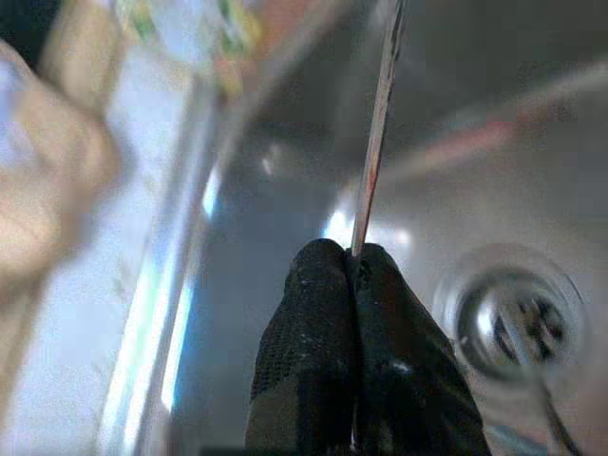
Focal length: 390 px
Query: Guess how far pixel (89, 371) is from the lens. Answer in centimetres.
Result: 35.9 centimetres.
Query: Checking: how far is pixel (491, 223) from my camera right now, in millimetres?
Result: 291 millimetres.
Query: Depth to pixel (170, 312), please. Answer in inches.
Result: 14.0 inches.
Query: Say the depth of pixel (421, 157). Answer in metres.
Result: 0.342 metres.
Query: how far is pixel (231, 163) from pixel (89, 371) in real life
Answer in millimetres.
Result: 239 millimetres.
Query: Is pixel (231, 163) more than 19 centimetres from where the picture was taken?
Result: Yes.
